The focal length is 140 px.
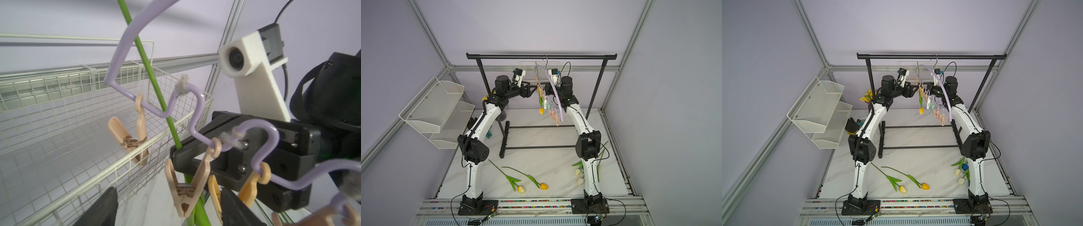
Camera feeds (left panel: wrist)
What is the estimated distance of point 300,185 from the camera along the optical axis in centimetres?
11.3

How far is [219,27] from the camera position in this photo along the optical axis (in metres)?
0.527

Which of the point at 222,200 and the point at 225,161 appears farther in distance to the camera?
the point at 225,161

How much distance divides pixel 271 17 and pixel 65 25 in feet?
1.991

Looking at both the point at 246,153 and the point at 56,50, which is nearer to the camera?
the point at 246,153

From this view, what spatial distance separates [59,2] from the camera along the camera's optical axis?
0.157 meters

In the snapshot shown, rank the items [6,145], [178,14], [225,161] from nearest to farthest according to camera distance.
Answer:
[225,161] < [6,145] < [178,14]

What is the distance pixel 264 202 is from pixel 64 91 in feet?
0.841

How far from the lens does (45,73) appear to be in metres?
0.163

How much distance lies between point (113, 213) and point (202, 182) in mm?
64

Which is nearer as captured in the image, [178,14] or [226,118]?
[226,118]

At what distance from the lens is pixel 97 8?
0.192 metres

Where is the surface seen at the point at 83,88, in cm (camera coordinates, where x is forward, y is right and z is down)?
(19.7, -14.4, -3.3)

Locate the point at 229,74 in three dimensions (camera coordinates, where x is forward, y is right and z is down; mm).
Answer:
(149, 50, -37)

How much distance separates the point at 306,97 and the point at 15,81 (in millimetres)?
316

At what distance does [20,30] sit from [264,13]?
0.648m

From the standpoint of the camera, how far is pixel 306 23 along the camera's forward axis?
1.541 ft

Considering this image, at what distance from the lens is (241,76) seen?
5.99 inches

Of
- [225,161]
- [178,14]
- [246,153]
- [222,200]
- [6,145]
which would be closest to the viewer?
[222,200]

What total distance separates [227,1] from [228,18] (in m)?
0.066

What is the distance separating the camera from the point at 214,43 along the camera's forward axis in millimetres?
559

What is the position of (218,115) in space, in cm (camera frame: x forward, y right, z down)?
(18.1, 4.7, 0.3)

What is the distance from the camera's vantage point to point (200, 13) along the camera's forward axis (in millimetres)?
401
